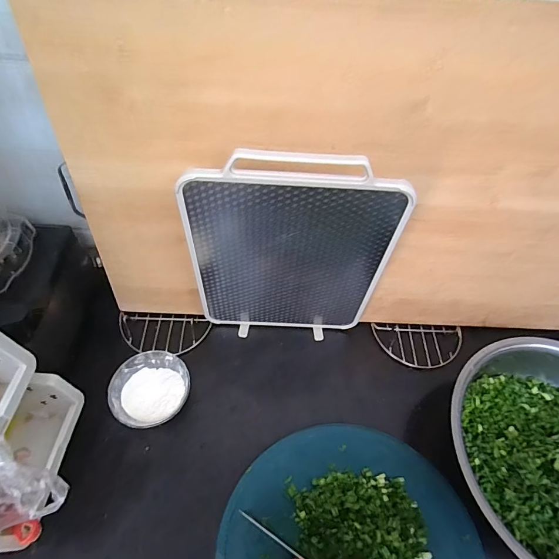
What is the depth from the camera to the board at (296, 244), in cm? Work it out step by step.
Edges: (177, 200), (416, 200)
True span across the line of sight ≈ 36.3 cm
Span in pixels = 416 - 177 = 239 px
Focal length ≈ 360 px
Distance = focal length × true span / span in pixels = 360 × 36.3 / 239 = 54.7 cm
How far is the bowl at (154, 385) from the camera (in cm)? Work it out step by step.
Edges: (107, 389), (190, 389)
True span across the line of sight ≈ 13.7 cm
Span in pixels = 190 - 107 = 83 px
Distance = focal length × true span / span in pixels = 360 × 13.7 / 83 = 59.4 cm
